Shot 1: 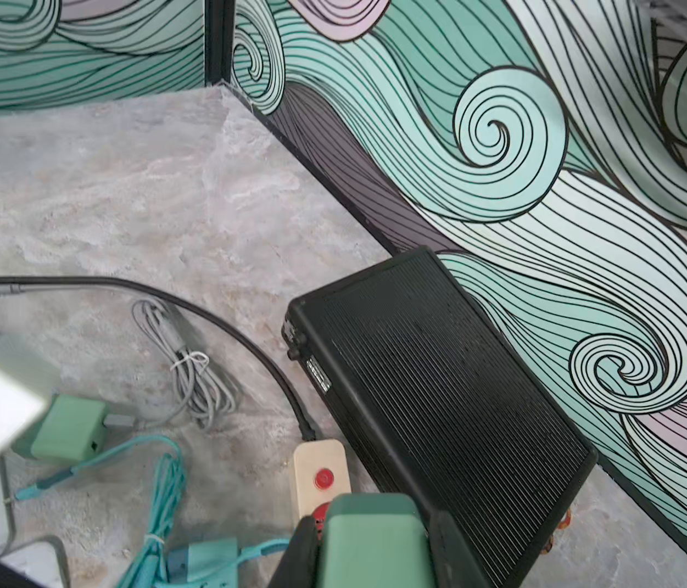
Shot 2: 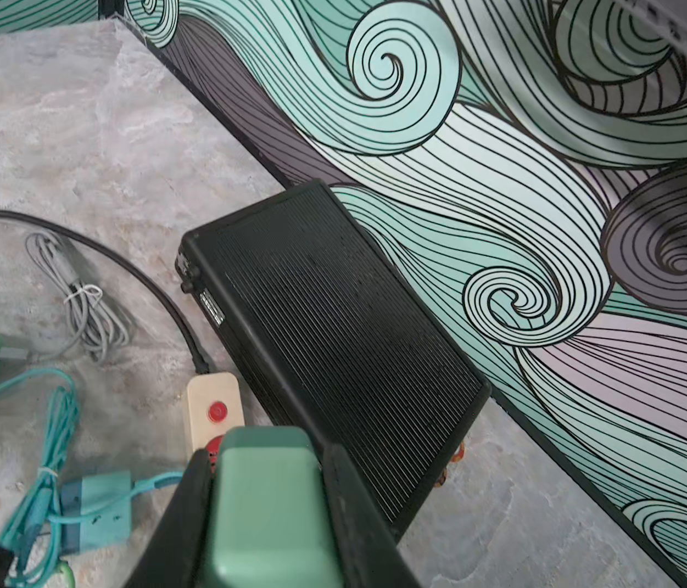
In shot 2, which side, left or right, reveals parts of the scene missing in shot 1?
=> right
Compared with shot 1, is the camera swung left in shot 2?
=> no
